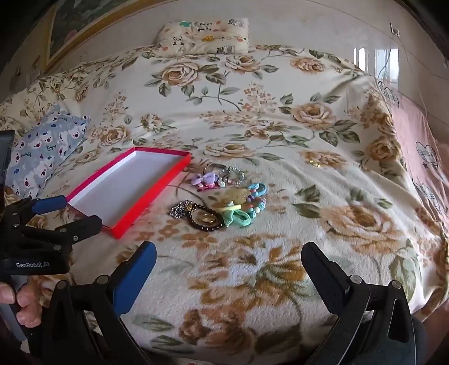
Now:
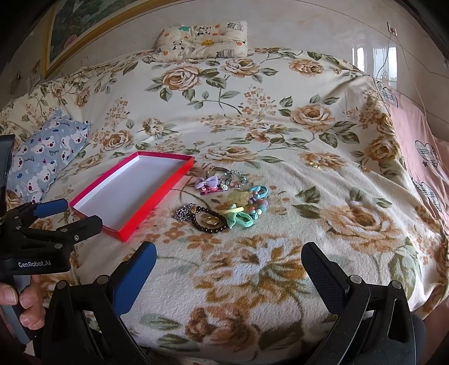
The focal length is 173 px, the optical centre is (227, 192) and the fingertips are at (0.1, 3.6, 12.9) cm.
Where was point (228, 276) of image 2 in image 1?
[224, 277]
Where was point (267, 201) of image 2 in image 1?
[265, 199]
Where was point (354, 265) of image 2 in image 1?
[354, 267]
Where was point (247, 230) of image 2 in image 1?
[245, 229]
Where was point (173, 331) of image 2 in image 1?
[166, 332]
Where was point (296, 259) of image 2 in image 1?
[295, 260]
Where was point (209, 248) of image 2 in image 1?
[205, 247]
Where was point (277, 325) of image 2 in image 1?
[274, 329]
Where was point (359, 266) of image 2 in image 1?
[360, 267]
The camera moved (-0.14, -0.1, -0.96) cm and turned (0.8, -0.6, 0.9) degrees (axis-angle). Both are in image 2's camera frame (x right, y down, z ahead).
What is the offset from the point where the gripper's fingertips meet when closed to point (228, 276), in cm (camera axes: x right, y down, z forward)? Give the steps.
Same point in image 1: (224, 277)
Lens distortion: small
Without the rotation = (224, 277) rotated by (-0.8, 0.6, -0.9) degrees = (227, 280)
Parallax in y = 280 - 276 = 4 px, too small to triangulate
Depth ≈ 18.7 cm
Right of the camera ≈ 0.0 cm
Down from the camera ≈ 9.9 cm
From the fingertips = (right, down, depth) - fingertips = (0.0, 9.9, 18.7) - (0.1, 3.6, 12.9) = (-0.1, 6.3, 5.8) cm
Would the fingertips close on that exact spot? no
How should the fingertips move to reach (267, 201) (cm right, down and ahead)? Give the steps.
Same point in image 1: (265, 199)
Lens distortion: small
Without the rotation = (265, 199) rotated by (-0.8, 0.6, -0.9) degrees = (267, 201)
Parallax in x = 267 - 267 = 0 px, too small to triangulate
Depth ≈ 29.7 cm
Right of the camera = (x - centre x) * depth / focal length = (267 - 227) * 29.7 / 173 = 6.9 cm
Down from the camera = (y - centre y) * depth / focal length = (201 - 192) * 29.7 / 173 = 1.5 cm
From the fingertips = (right, down, depth) - fingertips = (6.9, 1.5, 29.7) - (0.1, 3.6, 12.9) = (6.8, -2.1, 16.8) cm
Would the fingertips close on that exact spot? no
